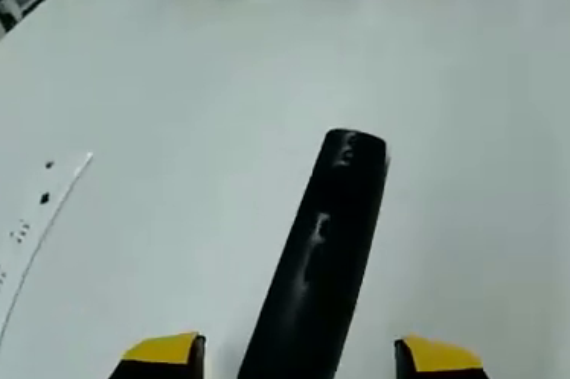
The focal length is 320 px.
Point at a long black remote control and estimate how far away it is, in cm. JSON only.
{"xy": [319, 267], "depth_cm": 14.7}
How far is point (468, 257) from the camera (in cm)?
15.7
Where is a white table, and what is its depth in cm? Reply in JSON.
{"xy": [517, 137], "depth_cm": 20.0}
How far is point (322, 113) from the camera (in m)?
0.216
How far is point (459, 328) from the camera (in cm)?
13.7
